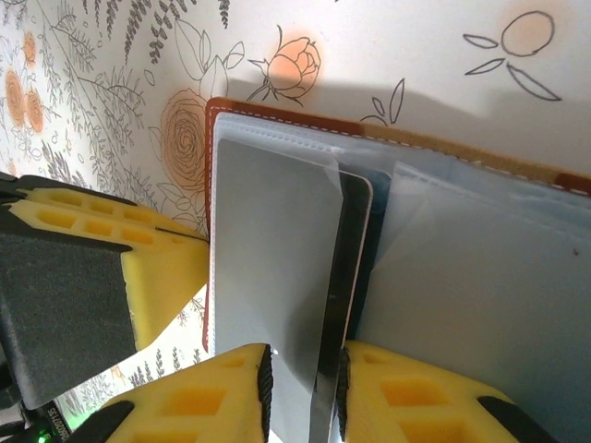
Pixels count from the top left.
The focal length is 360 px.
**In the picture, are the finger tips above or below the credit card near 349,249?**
below

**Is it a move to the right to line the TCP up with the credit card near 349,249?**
yes

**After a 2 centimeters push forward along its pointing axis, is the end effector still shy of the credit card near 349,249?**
no

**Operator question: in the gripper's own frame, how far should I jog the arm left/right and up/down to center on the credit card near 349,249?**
1.2 centimeters right; 2.8 centimeters up

